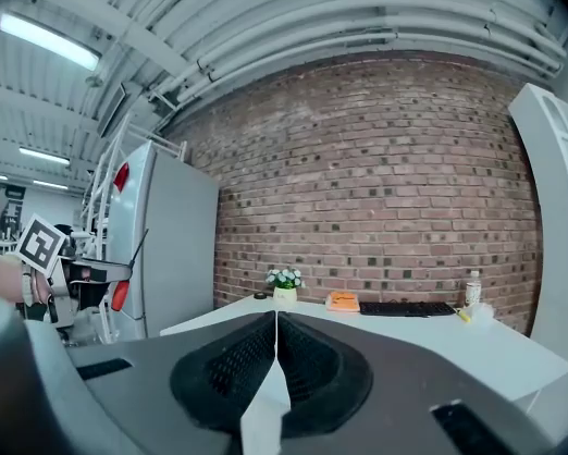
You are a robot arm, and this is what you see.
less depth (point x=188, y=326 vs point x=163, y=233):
point x=188, y=326
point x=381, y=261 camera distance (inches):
29.0
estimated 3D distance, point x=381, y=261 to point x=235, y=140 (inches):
50.5
